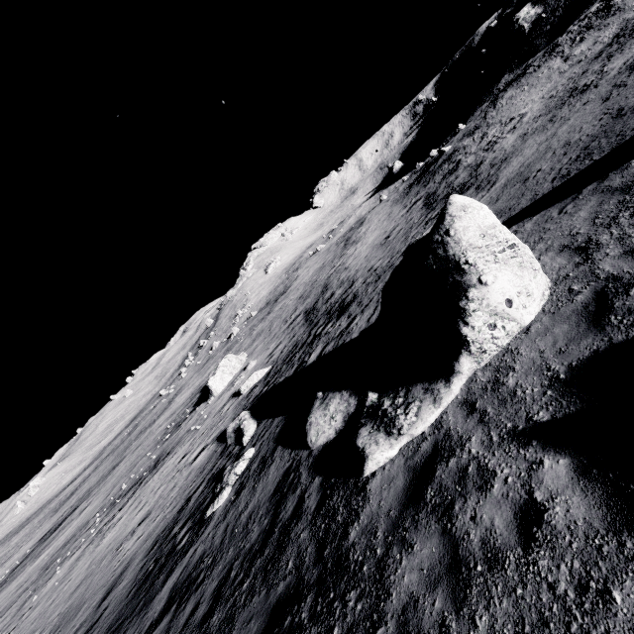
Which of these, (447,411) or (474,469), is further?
(447,411)

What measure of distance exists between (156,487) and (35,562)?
22.2 metres

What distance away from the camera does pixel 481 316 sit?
6613 mm

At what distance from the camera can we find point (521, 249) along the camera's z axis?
7.07 meters

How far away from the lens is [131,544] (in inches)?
678

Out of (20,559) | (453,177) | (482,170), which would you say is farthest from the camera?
(20,559)

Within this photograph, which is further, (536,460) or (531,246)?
(531,246)

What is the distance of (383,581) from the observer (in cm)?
480

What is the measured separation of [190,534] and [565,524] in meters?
13.3

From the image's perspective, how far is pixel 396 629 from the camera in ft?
13.6

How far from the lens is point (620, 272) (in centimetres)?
573

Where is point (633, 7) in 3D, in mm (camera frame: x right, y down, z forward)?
(28393, -27771, 28438)

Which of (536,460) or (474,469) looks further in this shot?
(474,469)

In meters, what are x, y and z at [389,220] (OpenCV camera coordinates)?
(9.56, -12.68, 41.62)

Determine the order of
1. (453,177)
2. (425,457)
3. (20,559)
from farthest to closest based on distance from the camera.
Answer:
(20,559)
(453,177)
(425,457)

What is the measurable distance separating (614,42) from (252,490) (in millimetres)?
39877

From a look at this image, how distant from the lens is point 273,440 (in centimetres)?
1316

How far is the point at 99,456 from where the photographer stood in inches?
3007

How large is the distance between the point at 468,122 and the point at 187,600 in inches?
2672

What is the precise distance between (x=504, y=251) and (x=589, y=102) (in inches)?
663

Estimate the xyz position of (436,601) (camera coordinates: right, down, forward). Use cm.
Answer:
(152, 361, 402)

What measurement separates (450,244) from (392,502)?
5745mm

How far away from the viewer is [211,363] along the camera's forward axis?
61969 mm
